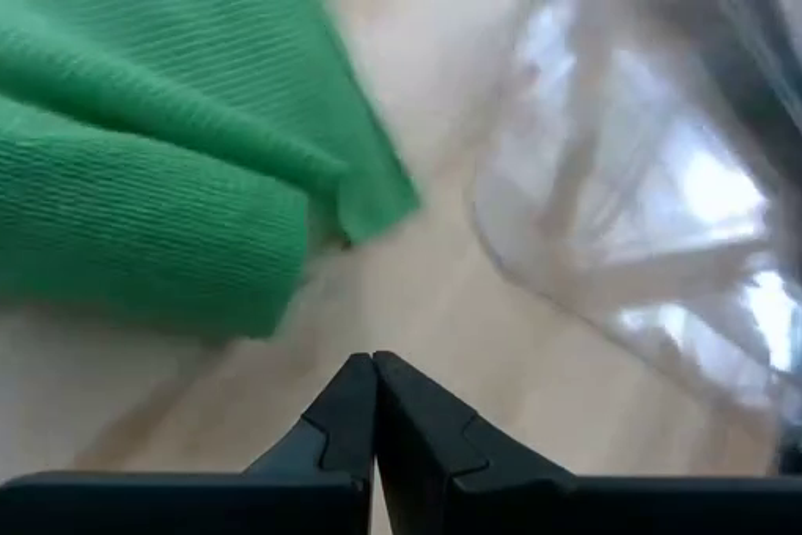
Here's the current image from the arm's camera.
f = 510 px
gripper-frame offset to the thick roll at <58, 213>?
6.9 centimetres left; 3.3 centimetres up; 1.2 centimetres forward
